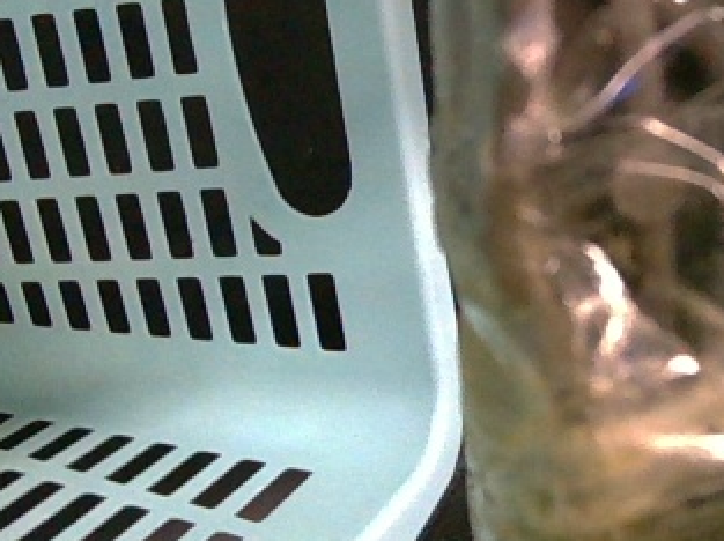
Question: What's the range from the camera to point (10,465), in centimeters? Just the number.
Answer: 28.5

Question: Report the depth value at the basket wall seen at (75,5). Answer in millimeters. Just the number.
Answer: 278

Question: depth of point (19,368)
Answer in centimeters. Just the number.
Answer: 32.0

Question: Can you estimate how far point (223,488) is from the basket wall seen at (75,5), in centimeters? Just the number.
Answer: 14.4

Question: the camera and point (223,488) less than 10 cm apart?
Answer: No

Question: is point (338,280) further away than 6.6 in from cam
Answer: Yes

